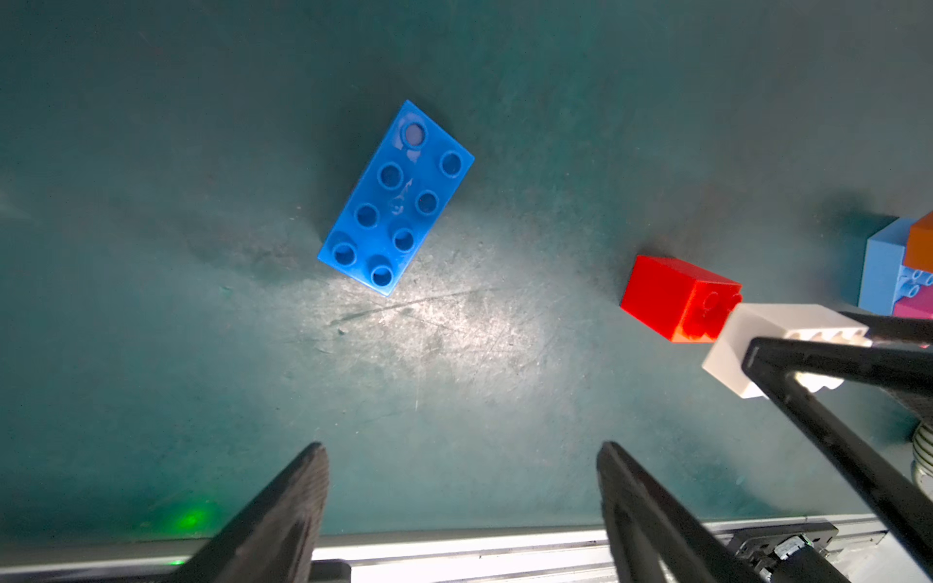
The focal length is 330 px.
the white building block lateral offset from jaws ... right by 0.140 meters
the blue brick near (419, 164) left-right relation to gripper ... left
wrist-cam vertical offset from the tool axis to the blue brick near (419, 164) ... up by 0.071 meters
